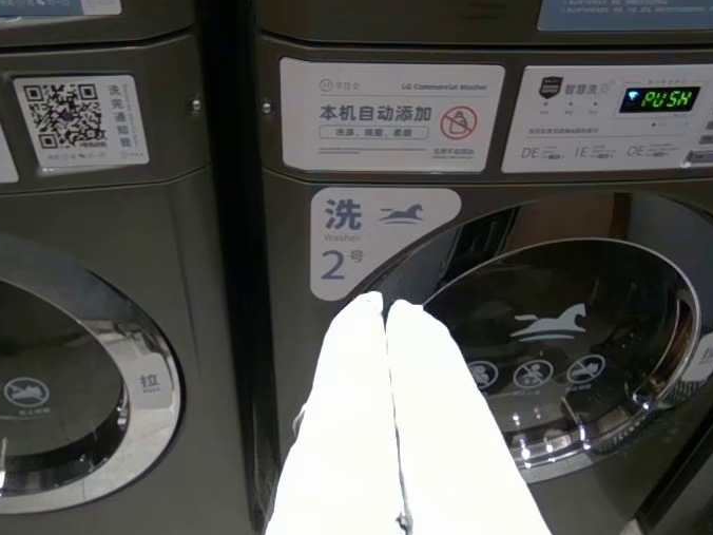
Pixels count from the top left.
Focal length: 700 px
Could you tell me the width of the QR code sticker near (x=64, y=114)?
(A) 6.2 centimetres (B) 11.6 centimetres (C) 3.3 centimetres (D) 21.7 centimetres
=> A
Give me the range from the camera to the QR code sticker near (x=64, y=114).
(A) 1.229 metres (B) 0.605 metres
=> B
